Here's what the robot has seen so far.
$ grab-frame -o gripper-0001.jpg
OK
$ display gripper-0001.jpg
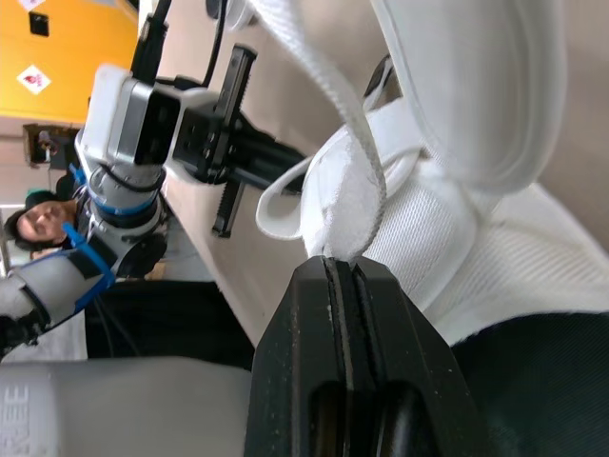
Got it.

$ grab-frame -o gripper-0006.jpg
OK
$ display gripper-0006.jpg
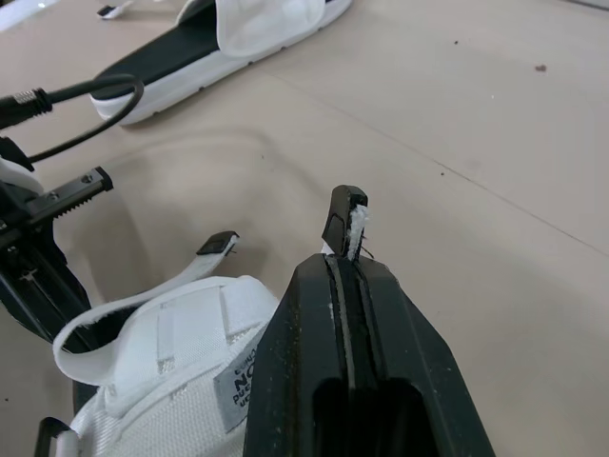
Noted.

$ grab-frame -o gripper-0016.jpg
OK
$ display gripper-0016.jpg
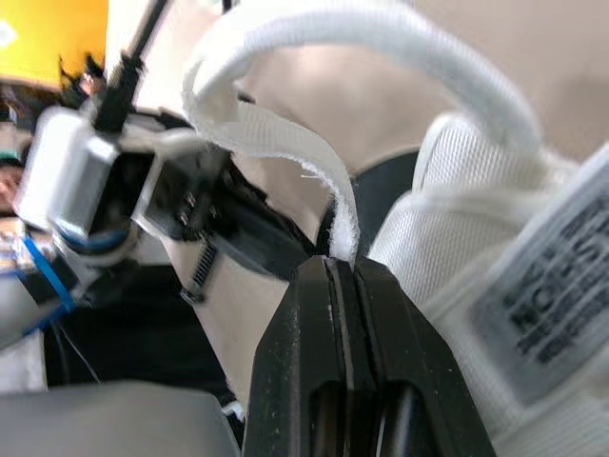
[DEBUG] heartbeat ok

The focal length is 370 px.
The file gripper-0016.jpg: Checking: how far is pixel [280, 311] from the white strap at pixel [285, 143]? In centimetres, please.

3.7 cm

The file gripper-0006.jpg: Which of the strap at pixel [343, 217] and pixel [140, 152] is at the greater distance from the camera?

pixel [140, 152]

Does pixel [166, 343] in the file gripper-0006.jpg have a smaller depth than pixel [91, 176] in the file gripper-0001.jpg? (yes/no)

yes

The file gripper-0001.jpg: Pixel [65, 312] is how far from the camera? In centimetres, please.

33.7 cm

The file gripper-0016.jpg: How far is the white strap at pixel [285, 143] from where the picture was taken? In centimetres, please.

8.3 cm

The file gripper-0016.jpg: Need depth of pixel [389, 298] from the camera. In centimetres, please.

7.0 cm

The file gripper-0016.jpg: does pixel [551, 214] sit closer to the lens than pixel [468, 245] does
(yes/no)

yes

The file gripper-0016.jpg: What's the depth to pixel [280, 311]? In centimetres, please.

7.1 cm

